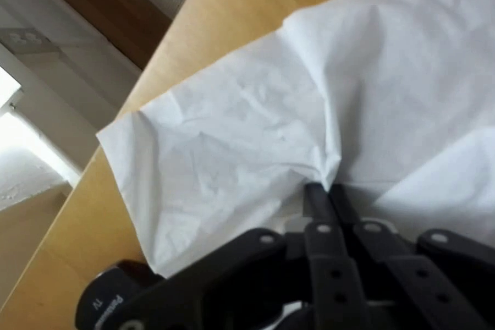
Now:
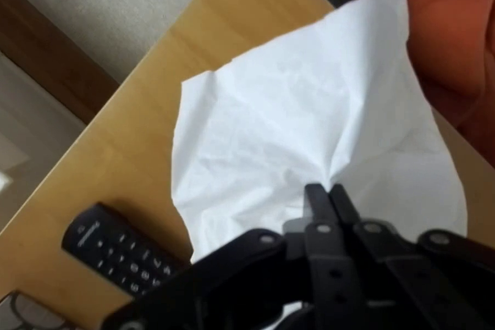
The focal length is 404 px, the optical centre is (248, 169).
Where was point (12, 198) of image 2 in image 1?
hidden
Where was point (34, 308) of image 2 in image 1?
out of view
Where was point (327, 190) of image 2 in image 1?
moved
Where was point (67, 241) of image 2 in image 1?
[82, 318]
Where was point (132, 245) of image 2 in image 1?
out of view
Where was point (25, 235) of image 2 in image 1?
[44, 291]
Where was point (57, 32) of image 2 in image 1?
[159, 14]
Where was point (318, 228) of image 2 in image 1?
on the gripper
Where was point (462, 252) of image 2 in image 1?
on the gripper
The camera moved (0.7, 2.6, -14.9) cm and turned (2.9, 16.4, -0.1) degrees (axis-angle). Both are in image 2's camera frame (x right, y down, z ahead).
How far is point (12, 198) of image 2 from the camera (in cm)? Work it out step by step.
Match in image 1: hidden, so can't triangulate
Depth by eye ≈ 67.8 cm
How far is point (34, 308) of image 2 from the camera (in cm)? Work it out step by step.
Match in image 1: out of view, so can't triangulate
Depth by eye ≈ 34.5 cm
